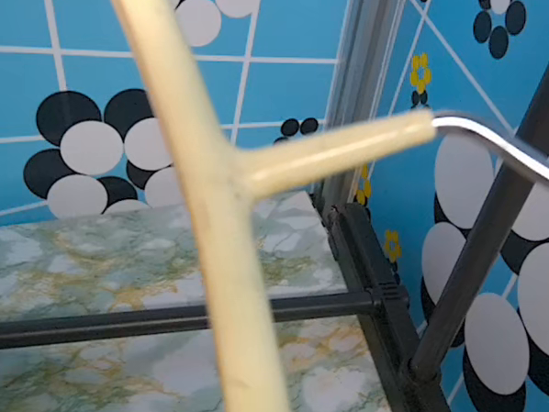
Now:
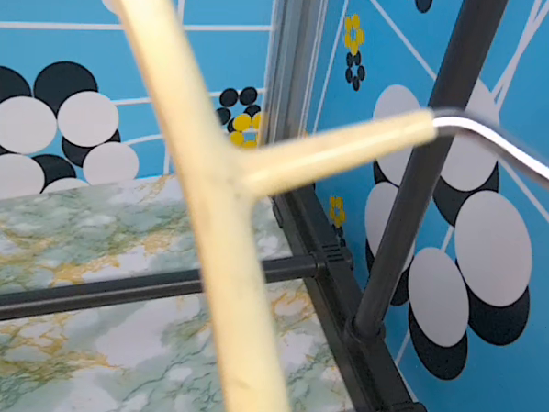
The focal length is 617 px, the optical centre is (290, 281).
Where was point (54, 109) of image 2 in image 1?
[121, 134]
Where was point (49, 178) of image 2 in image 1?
[111, 199]
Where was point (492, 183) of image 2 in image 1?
out of view
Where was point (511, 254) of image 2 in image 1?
out of view
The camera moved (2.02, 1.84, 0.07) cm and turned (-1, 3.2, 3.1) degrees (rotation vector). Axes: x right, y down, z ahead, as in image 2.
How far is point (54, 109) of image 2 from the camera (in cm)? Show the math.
Same point in image 1: (121, 134)
Lens distortion: small, but non-square pixels can throw off triangulation
Estimated depth ~ 57.4 cm
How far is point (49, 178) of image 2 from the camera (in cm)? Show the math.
Same point in image 1: (111, 199)
Lens distortion: small, but non-square pixels can throw off triangulation
Estimated depth ~ 61.9 cm
